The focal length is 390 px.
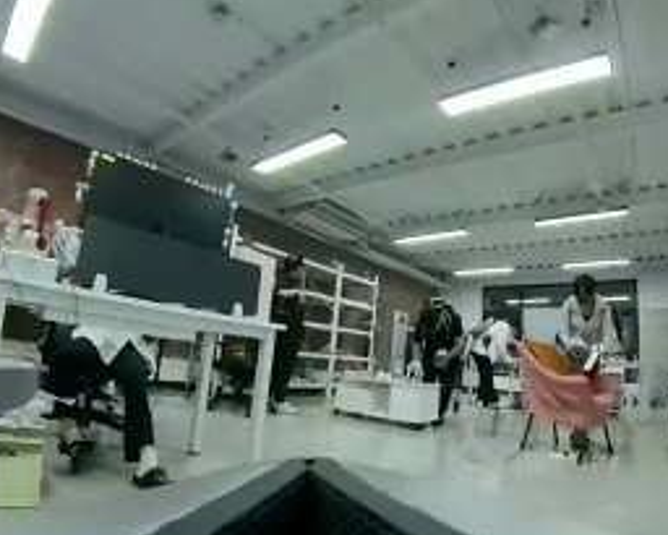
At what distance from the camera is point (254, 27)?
2614 mm

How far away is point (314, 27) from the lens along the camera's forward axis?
258.8cm

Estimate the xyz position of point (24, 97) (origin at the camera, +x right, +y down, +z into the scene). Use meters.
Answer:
(-3.374, -1.876, 3.409)

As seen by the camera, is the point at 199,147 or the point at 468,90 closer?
the point at 468,90

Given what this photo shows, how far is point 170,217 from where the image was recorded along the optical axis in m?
1.53

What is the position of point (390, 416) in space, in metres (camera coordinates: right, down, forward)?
(0.533, 1.395, 3.545)

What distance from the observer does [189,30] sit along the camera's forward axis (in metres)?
2.63

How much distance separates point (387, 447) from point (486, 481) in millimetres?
877

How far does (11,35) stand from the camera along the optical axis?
205.4 centimetres

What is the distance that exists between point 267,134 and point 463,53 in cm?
222.8

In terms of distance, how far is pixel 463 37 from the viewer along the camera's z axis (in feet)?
8.31

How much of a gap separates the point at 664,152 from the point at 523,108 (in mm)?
1830

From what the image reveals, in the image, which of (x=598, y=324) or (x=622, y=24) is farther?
(x=598, y=324)

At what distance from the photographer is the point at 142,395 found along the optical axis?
5.457 ft

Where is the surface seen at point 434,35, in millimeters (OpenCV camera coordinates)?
(732, -1663, 2549)

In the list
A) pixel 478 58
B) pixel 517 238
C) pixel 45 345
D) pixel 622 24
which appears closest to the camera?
pixel 45 345

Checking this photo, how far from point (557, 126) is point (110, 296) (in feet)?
12.66

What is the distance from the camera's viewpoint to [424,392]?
138.72 inches

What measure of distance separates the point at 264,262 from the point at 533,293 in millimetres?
4493

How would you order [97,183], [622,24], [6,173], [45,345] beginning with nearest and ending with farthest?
[97,183]
[45,345]
[622,24]
[6,173]

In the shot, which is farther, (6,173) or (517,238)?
(517,238)

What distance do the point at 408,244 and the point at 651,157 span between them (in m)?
3.22

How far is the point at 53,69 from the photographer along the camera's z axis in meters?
3.00
